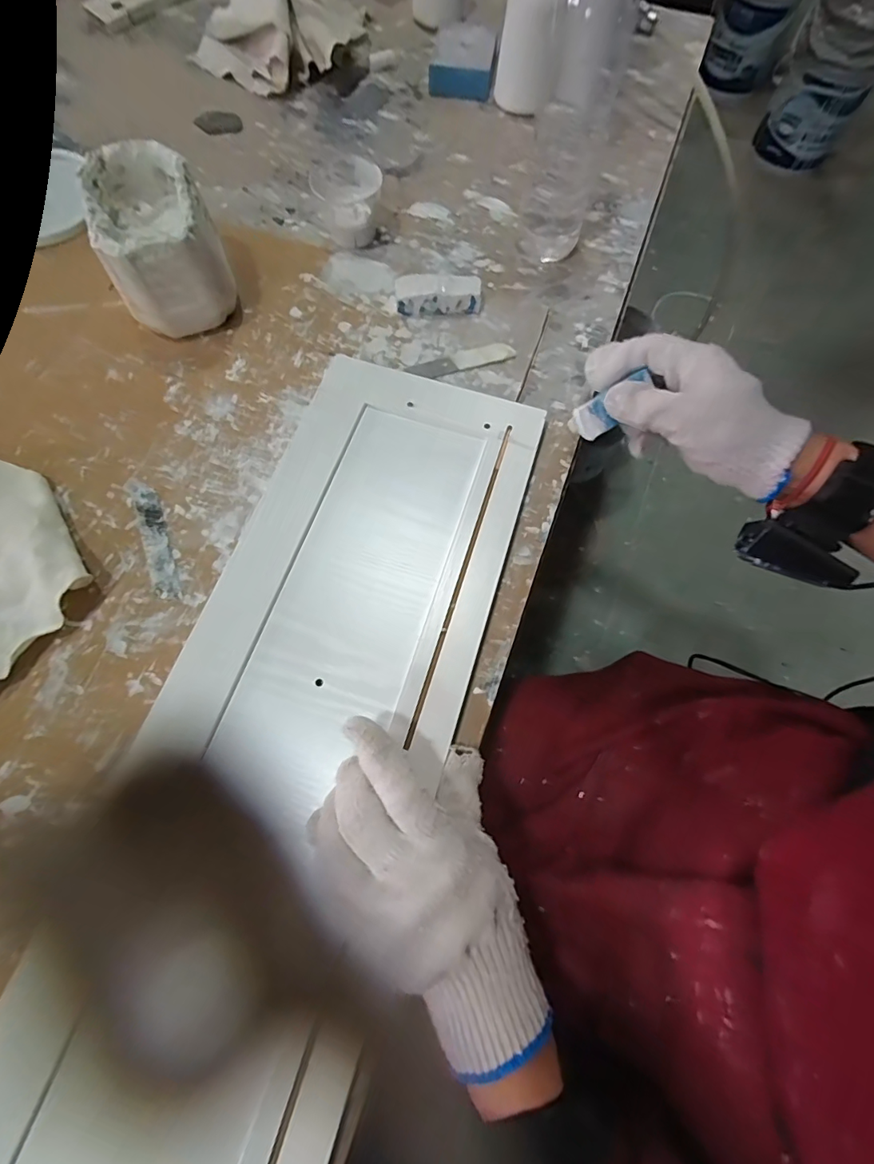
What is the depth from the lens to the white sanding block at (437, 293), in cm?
41.1
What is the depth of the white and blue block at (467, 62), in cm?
53.9
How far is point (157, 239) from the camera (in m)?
0.34
